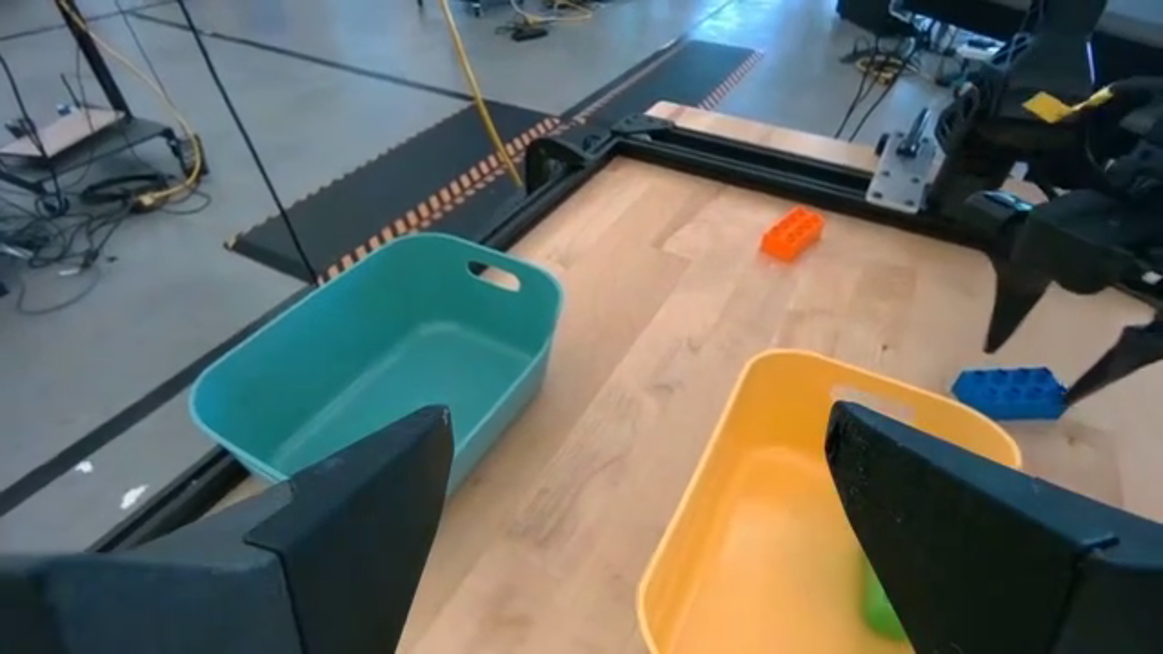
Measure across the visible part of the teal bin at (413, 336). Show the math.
Actual span ≈ 20.7 cm
Edges: (261, 476), (548, 274)
Span in pixels = √((548 − 261)² + (476 − 274)²) = 351 px
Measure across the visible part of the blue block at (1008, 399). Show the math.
Actual span ≈ 3.5 cm
Edges: (1008, 369), (1008, 418)
Span in pixels = 418 − 369 = 49 px
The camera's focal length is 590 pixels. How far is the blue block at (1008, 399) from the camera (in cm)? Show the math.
Depth = focal length × actual span ÷ span in pixels = 590 × 3.5 ÷ 49 = 42.1 cm
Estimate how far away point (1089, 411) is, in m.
0.417
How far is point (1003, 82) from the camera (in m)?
0.475
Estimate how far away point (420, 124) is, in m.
2.743
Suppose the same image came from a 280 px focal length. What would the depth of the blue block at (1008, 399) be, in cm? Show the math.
Depth = focal length × actual span ÷ span in pixels = 280 × 3.5 ÷ 49 = 20.0 cm
